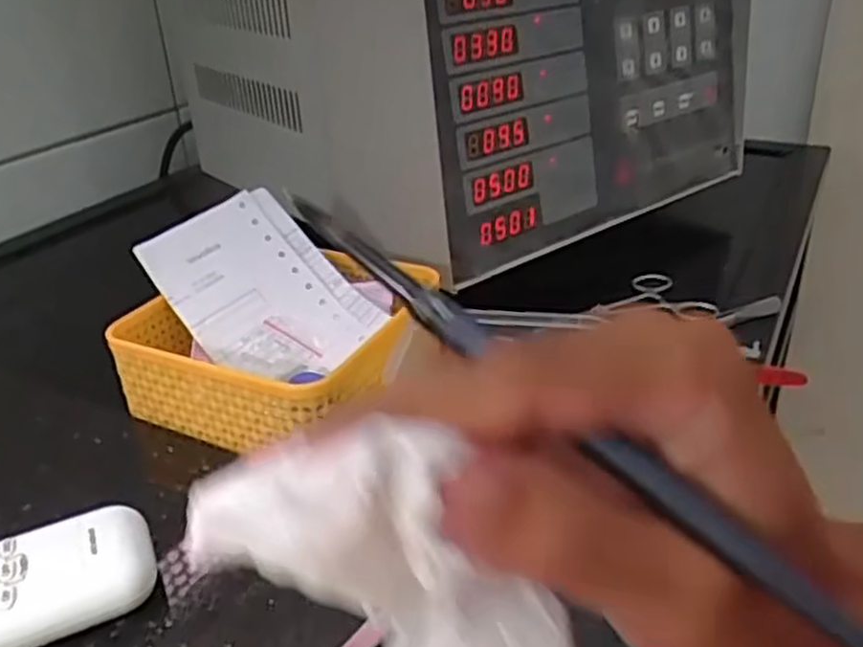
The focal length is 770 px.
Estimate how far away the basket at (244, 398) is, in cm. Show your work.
Opposite edges: (105, 343), (404, 354)
True span ≈ 15.8 cm
Apparent span = √((404 − 105)² + (354 − 343)²) = 299 px
Depth = focal length × true span ÷ apparent span = 770 × 15.8 ÷ 299 = 40.7 cm
